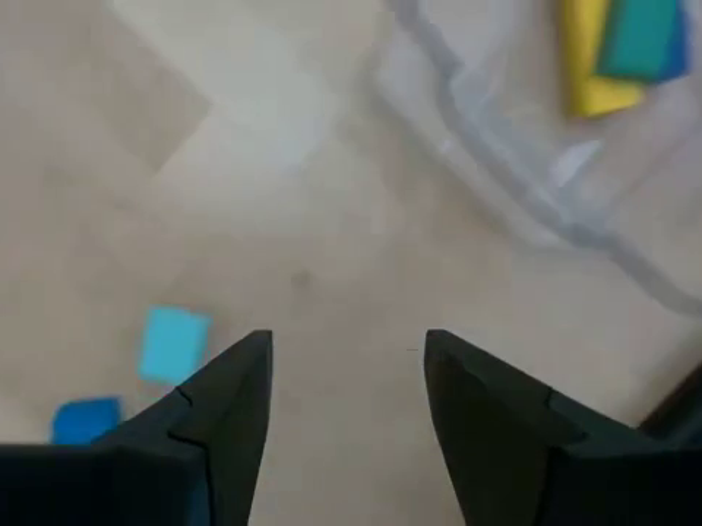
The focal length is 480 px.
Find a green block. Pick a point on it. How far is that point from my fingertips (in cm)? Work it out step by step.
Where the fingertips would meet: at (352, 347), depth ≈ 10.9 cm
Green block: at (620, 53), depth ≈ 21.5 cm
Ahead = object depth − fingertip depth = 21.5 − 10.9 = 10.6 cm
Right of the fingertips ≈ 13.3 cm
Down from the fingertips ≈ -11.6 cm
Distance = √(ahead² + right² + down²) = √(10.6² + 13.3² + (-11.6)²) = 20.6 cm
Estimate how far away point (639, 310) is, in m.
0.254
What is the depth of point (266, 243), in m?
0.249
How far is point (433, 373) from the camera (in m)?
0.099
